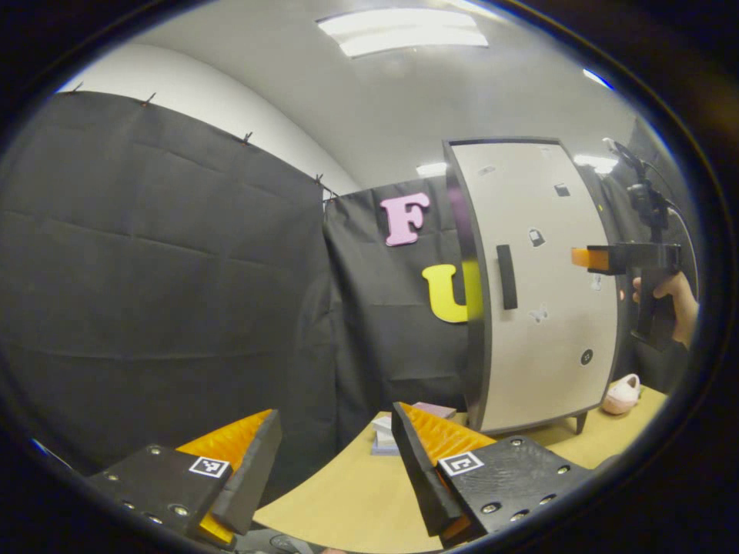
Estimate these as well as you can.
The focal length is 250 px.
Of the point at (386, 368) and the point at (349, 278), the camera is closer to the point at (386, 368).
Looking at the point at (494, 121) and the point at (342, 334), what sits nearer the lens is the point at (342, 334).
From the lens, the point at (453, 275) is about 1.19m away.
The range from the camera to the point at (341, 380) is 1.15m.
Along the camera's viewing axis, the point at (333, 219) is 1.48m out.
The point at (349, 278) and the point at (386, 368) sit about 0.56m from each other.
